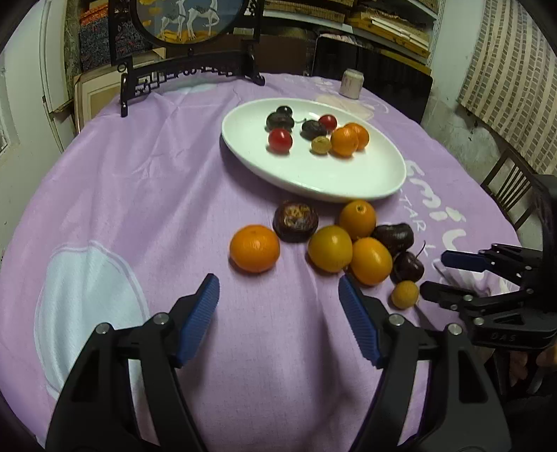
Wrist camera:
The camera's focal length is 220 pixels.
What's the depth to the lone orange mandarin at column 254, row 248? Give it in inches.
Around 5.9 inches.
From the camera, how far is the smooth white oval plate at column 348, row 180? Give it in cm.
Around 25.2 centimeters.
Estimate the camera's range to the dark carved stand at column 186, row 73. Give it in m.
Around 0.423 meters.
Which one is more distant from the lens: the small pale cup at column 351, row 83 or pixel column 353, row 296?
The small pale cup at column 351, row 83.
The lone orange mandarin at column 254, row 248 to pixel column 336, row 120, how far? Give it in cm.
Around 27.0 centimeters.
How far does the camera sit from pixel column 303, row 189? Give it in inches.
Around 7.5 inches.
